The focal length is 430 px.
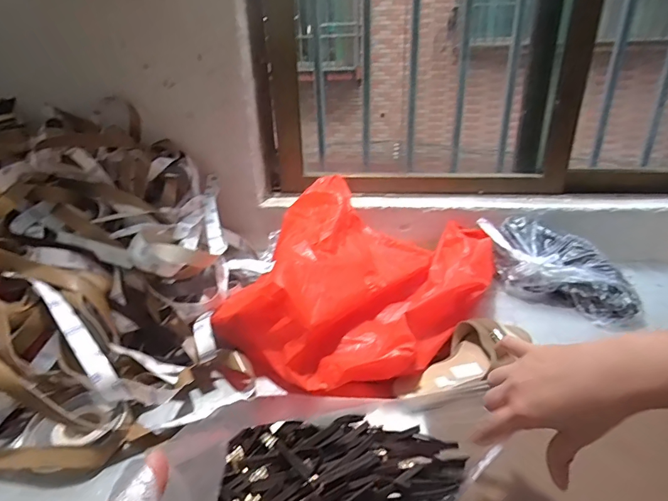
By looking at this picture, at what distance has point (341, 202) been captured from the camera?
31.18 inches

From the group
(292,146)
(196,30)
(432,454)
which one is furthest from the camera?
(292,146)

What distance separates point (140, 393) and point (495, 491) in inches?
16.48

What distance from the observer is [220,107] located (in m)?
0.855

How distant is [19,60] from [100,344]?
2.254 ft

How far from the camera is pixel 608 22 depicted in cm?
97.8

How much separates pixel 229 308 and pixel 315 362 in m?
0.142

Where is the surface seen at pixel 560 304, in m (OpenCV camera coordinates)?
(0.395, 0.095, 0.742)

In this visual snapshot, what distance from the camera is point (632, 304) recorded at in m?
0.679

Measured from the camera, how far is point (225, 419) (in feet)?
1.325

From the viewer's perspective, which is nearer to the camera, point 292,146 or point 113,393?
point 113,393

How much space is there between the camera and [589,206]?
86.4 cm

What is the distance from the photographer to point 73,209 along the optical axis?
694 millimetres

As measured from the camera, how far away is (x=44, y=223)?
0.675 m

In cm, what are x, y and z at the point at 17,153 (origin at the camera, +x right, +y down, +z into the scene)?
(-54.1, -16.5, 72.7)

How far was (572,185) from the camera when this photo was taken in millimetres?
899

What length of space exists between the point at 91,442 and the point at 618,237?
1000 mm

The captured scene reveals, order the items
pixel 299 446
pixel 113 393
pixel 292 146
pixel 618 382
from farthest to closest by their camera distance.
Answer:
pixel 292 146 > pixel 113 393 > pixel 299 446 > pixel 618 382

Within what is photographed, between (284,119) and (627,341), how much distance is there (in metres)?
0.741

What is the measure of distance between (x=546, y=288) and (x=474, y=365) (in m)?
0.256

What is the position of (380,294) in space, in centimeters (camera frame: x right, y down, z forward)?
(7.3, 6.9, 66.9)

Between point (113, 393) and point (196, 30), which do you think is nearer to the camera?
point (113, 393)
